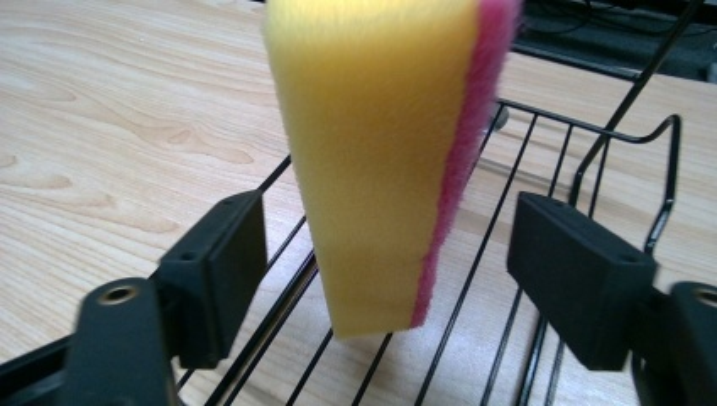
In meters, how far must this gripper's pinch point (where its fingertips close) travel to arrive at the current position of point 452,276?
0.077

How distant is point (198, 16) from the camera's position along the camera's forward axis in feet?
1.115

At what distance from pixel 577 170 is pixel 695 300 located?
0.517 ft

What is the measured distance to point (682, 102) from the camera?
241mm

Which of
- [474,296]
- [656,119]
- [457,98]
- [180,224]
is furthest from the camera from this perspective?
[656,119]

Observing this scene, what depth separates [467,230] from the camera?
0.623 feet

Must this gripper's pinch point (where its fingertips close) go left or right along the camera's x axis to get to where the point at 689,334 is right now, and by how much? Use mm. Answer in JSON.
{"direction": "right", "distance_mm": 42}

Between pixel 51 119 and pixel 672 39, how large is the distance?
0.360 metres

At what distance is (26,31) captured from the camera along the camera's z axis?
1.106 ft

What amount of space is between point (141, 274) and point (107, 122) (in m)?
0.135

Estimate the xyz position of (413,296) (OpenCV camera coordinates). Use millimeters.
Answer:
(15, 25, 98)

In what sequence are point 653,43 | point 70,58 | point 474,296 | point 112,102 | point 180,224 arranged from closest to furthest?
point 474,296 → point 180,224 → point 112,102 → point 70,58 → point 653,43

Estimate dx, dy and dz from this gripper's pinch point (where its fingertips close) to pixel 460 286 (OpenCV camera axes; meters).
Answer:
(0.040, 0.030, 0.059)

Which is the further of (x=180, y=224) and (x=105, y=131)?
(x=105, y=131)

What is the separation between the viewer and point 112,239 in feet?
0.642

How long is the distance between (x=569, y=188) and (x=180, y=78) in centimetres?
28.1

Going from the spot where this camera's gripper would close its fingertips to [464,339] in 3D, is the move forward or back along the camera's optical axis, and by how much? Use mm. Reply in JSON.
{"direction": "forward", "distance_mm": 45}

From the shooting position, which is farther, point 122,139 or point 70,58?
point 70,58

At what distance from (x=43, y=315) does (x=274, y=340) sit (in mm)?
113

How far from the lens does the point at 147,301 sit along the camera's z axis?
63 millimetres

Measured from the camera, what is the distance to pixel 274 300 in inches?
6.74

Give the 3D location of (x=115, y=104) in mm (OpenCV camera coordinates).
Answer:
(-177, -73, 267)

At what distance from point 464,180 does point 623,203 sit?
0.182m

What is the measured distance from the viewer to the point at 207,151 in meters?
0.232

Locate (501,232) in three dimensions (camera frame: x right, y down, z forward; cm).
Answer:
(7.4, 1.5, 18.8)

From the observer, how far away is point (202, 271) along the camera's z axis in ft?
0.223

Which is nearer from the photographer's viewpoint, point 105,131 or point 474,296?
point 474,296
